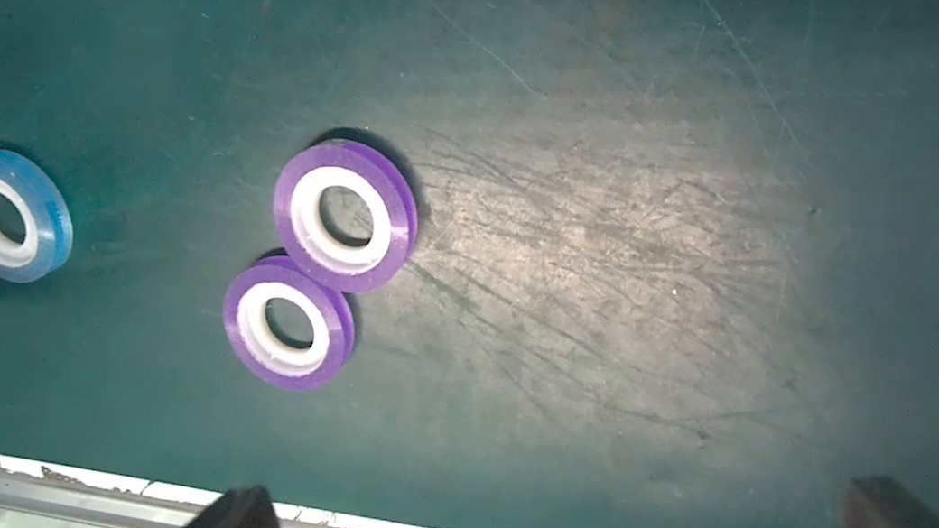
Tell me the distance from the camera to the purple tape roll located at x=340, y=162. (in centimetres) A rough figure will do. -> 22 cm
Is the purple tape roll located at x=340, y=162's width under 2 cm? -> no
